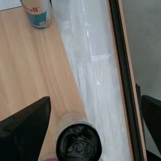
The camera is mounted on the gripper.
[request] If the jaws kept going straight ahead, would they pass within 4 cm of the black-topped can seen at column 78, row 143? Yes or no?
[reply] no
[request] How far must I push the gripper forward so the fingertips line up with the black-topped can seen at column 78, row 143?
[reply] about 1.3 in
